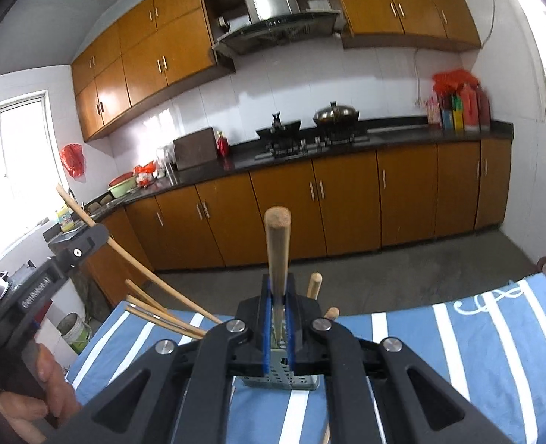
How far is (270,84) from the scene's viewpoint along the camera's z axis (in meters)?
1.59

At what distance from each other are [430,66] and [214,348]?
222.3 cm

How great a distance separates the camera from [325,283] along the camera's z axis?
1.40 m

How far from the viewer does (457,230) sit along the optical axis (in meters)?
1.28

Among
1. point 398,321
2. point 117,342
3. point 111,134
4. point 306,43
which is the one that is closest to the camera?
point 398,321

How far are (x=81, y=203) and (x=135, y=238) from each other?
0.73m

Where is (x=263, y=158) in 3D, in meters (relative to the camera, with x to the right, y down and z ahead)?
(-0.058, -0.400, 1.410)

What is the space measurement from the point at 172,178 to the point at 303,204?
107.7 cm

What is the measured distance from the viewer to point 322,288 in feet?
4.50

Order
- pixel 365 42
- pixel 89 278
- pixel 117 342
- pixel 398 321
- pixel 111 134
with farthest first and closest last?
pixel 111 134
pixel 89 278
pixel 365 42
pixel 117 342
pixel 398 321

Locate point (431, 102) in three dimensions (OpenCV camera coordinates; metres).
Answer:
(1.262, -0.961, 1.325)

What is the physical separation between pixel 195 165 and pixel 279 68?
109.9 centimetres

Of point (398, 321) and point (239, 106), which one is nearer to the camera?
point (398, 321)

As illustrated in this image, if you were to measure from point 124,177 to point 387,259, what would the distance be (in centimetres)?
241.3

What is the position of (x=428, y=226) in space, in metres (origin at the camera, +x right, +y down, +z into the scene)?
(1.071, 0.028, 1.319)

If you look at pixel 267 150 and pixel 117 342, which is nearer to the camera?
pixel 117 342

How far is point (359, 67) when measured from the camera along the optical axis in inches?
55.29

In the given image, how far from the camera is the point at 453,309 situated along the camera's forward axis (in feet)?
1.07

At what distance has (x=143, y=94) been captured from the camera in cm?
139.3

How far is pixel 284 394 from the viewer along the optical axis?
0.960ft

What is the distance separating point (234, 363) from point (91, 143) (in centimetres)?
272.1

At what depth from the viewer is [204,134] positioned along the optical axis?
181.7 cm

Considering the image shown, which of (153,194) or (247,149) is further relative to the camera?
(247,149)
